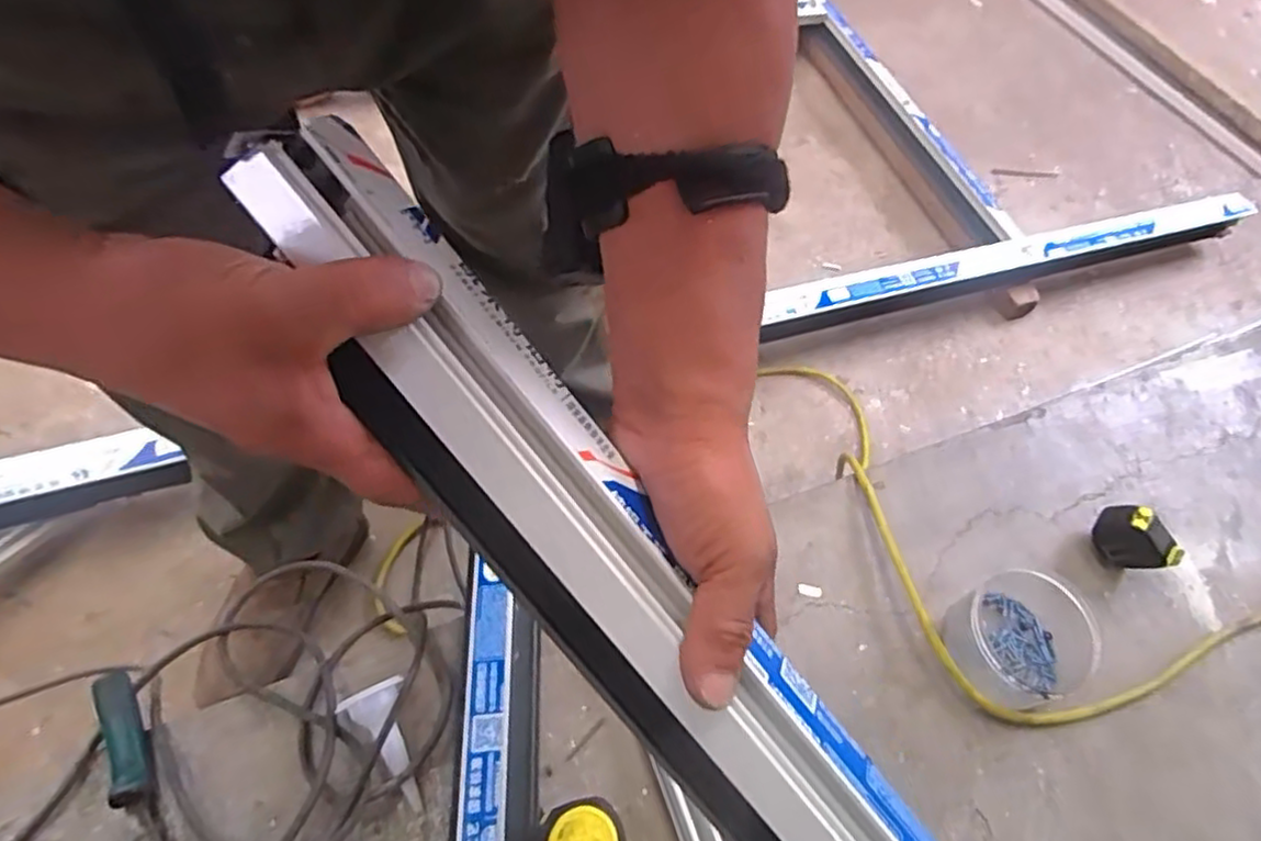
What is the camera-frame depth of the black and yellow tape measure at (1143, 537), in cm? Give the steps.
Edge pixels: (1093, 547), (1180, 547)
Real size across the view: about 8.5 cm
Size in pixels = 1180 - 1093 = 87 px
Focal length: about 750 px
Depth = focal length * real size / size in pixels = 750 * 8.5 / 87 = 73.3 cm
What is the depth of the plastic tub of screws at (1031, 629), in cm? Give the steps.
Edge pixels: (975, 632), (1100, 633)
Real size across the view: about 11.0 cm
Size in pixels = sqrt((1100 - 975)^2 + (633 - 632)^2) = 125 px
Depth = focal length * real size / size in pixels = 750 * 11.0 / 125 = 66.0 cm
